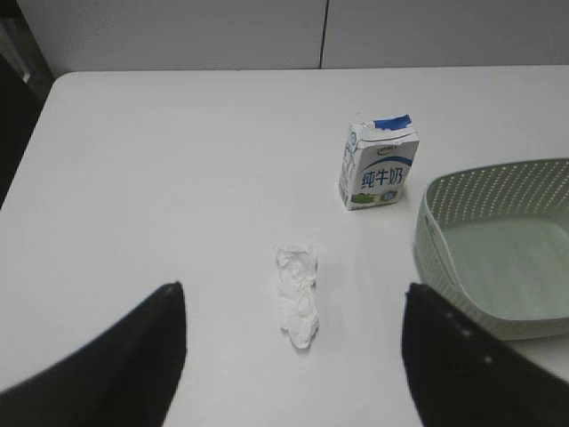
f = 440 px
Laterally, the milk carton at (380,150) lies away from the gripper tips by 9cm to the right.
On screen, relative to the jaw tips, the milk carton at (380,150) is higher.
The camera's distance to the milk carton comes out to 44cm.
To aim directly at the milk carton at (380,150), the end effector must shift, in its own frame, down.
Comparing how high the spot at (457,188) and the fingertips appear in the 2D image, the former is higher.
